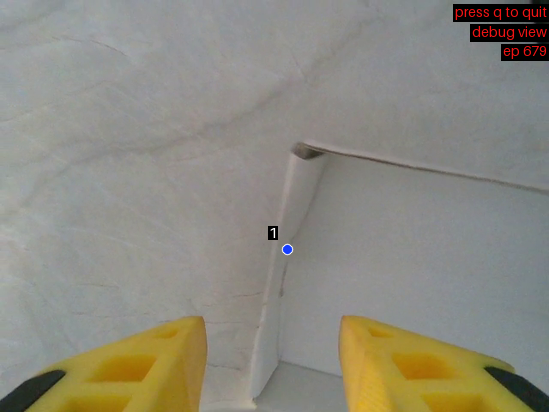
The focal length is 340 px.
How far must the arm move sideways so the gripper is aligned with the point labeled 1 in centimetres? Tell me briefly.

Should be 1.0 cm to the right.

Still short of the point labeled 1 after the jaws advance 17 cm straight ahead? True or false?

False.

